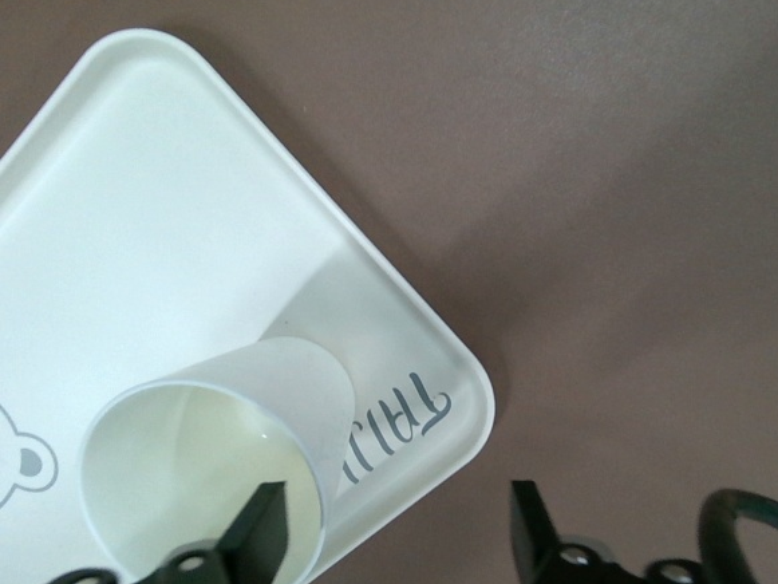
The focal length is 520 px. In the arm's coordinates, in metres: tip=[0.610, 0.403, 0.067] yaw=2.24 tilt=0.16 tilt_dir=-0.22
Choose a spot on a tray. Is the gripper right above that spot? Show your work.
Tray: pixel (160, 228)
Going straight down, the gripper lands at: (423, 417)
Offset right in the image ≈ -0.109 m
Offset up in the image ≈ 0.083 m
Image right, in the arm's axes = (cos(yaw), sin(yaw)) = (cos(2.24), sin(2.24)) = (-0.620, 0.784)
Image up, in the arm's axes = (-sin(yaw), cos(yaw)) = (-0.784, -0.620)
Move = offset right · image right + offset up · image up = -0.109 · (-0.620, 0.784) + 0.083 · (-0.784, -0.620) = (0.003, -0.137) m
Target = tip + move = (0.610, 0.403) + (0.003, -0.137) = (0.613, 0.266) m
Distance to move = √(0.003² + (-0.137)²) = 0.137 m
Lined up (within 0.02 m)? 0.137 ≥ 0.02, so no
